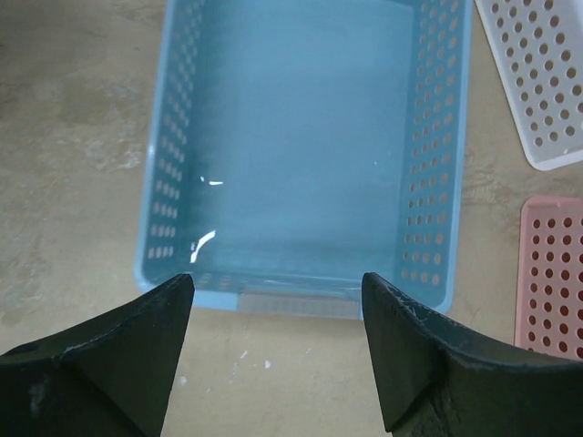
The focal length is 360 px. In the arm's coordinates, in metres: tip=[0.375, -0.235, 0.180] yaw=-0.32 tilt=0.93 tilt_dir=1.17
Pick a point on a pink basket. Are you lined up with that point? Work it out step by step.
Pink basket: pixel (549, 304)
Spot straight below the gripper: (263, 266)
Gap right in the image ≈ 0.254 m
Gap up in the image ≈ -0.034 m
Image right, in the arm's axes = (cos(yaw), sin(yaw)) = (cos(-0.32), sin(-0.32)) = (0.949, -0.315)
Image up, in the arm's axes = (-sin(yaw), cos(yaw)) = (0.315, 0.949)
Move = gap right * image right + gap up * image up = 0.254 * (0.949, -0.315) + (-0.034) * (0.315, 0.949) = (0.230, -0.112) m
Target = tip + move = (0.375, -0.235) + (0.230, -0.112) = (0.605, -0.347) m
Length of the move = sqrt(0.230^2 + (-0.112)^2) = 0.256 m
Lined up (within 0.02 m)? 0.256 >= 0.02, so no
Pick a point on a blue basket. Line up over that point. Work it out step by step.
Blue basket: pixel (304, 166)
Spot straight below the gripper: (263, 266)
Gap right in the image ≈ 0.036 m
Gap up in the image ≈ 0.090 m
Image right, in the arm's axes = (cos(yaw), sin(yaw)) = (cos(-0.32), sin(-0.32)) = (0.949, -0.315)
Image up, in the arm's axes = (-sin(yaw), cos(yaw)) = (0.315, 0.949)
Move = gap right * image right + gap up * image up = 0.036 * (0.949, -0.315) + 0.090 * (0.315, 0.949) = (0.063, 0.074) m
Target = tip + move = (0.375, -0.235) + (0.063, 0.074) = (0.438, -0.161) m
Length of the move = sqrt(0.063^2 + 0.074^2) = 0.097 m
Lined up before the move (within 0.02 m)? 0.097 >= 0.02, so no
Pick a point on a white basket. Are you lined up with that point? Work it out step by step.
White basket: pixel (535, 35)
Spot straight below the gripper: (263, 266)
Gap right in the image ≈ 0.232 m
Gap up in the image ≈ 0.200 m
Image right, in the arm's axes = (cos(yaw), sin(yaw)) = (cos(-0.32), sin(-0.32)) = (0.949, -0.315)
Image up, in the arm's axes = (-sin(yaw), cos(yaw)) = (0.315, 0.949)
Move = gap right * image right + gap up * image up = 0.232 * (0.949, -0.315) + 0.200 * (0.315, 0.949) = (0.283, 0.117) m
Target = tip + move = (0.375, -0.235) + (0.283, 0.117) = (0.658, -0.118) m
Length of the move = sqrt(0.283^2 + 0.117^2) = 0.306 m
Lined up (within 0.02 m)? 0.306 >= 0.02, so no
